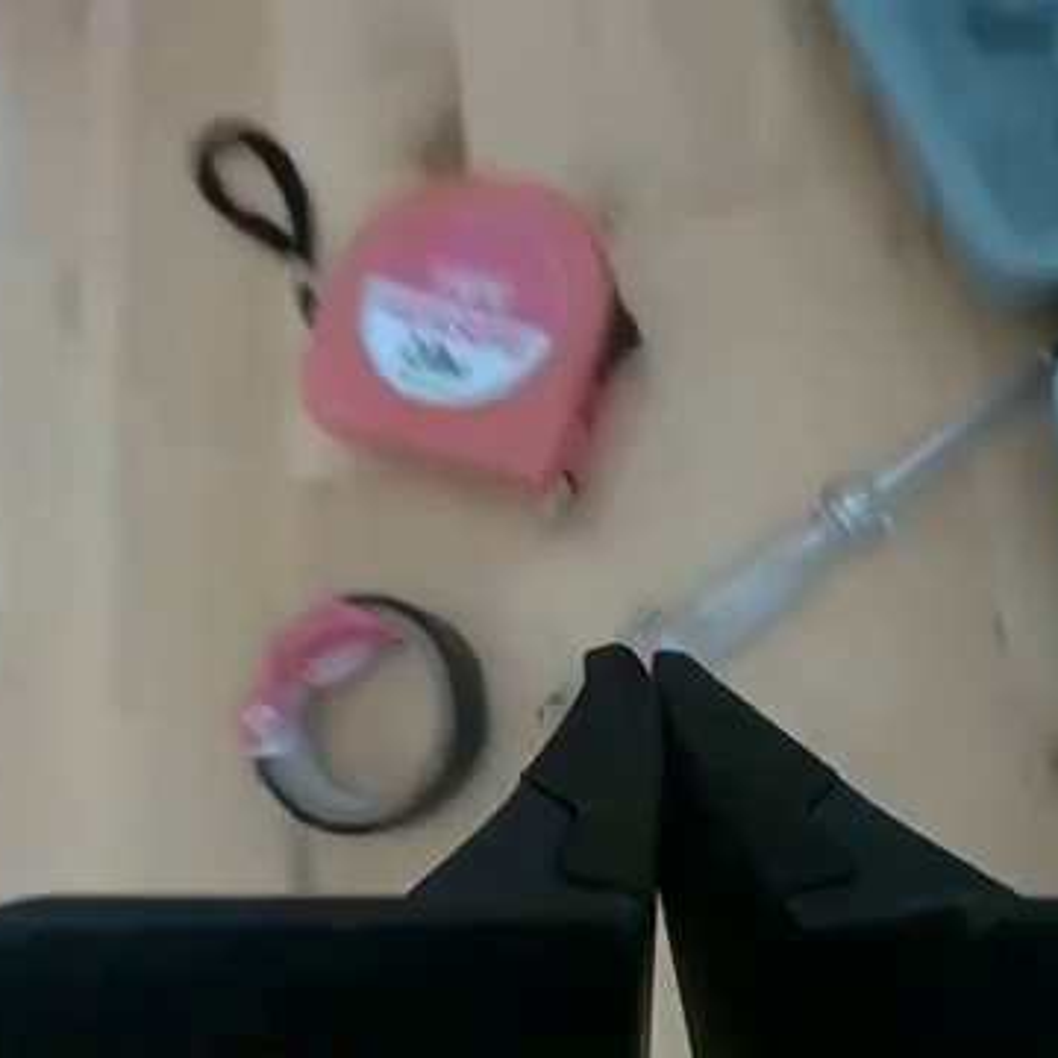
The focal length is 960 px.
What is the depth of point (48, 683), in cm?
20.2
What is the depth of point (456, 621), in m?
0.186
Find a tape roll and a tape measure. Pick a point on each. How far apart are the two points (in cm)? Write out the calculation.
Tape roll: at (348, 633), depth ≈ 17.8 cm
Tape measure: at (465, 310), depth ≈ 17.9 cm
Gap in the image plane ≈ 6.4 cm
Depth gap = 17.9 − 17.8 = 0.1 cm
Straight-line distance = √(gap in the image plane² + depth gap²) = √(6.4² + 0.1²) = 6.4 cm
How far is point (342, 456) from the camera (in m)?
0.200
